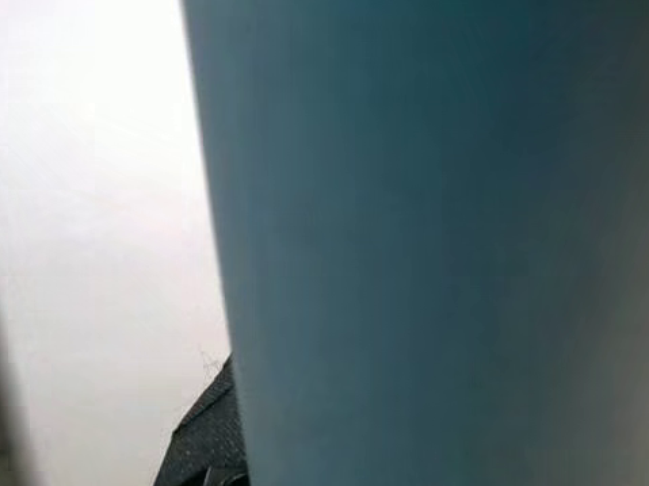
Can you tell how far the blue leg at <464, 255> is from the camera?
About 5.3 centimetres
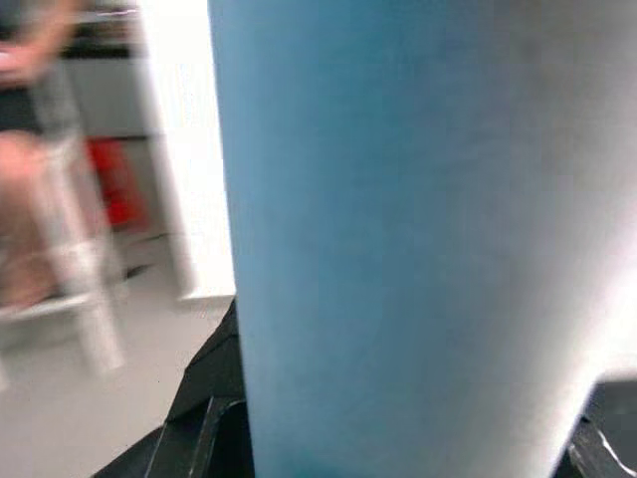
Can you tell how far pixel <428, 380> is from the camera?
About 5.9 centimetres
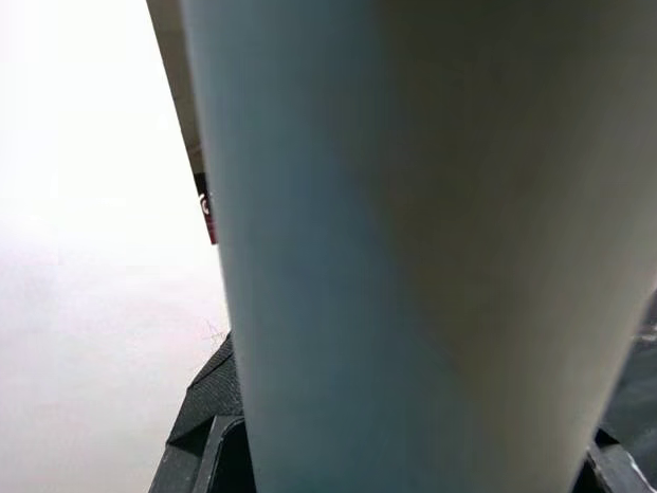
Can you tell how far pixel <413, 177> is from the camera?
About 4.3 centimetres
